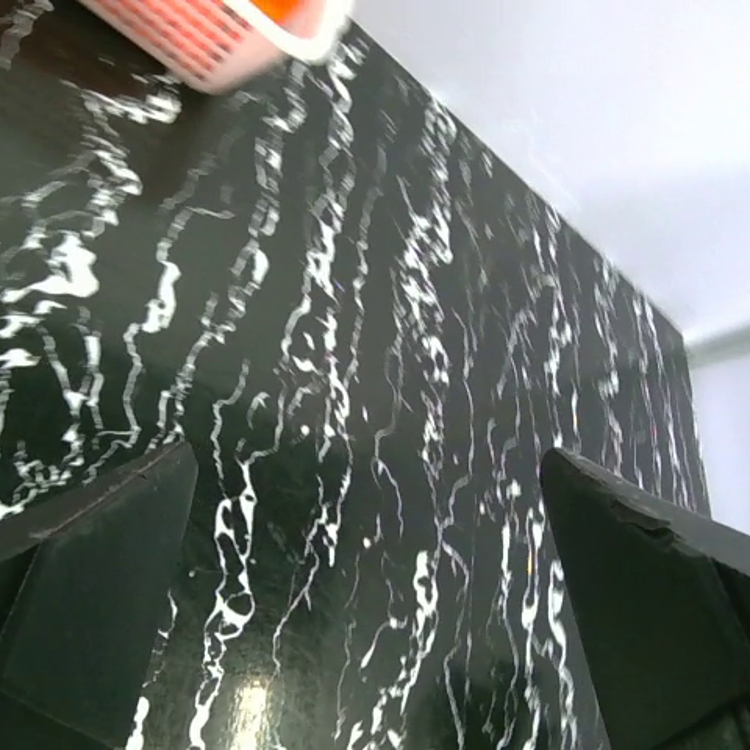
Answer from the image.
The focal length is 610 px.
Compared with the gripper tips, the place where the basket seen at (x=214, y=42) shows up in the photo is higher.
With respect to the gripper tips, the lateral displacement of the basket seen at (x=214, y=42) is 4.1 in left.
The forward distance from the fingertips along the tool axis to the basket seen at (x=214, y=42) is 13.1 in.
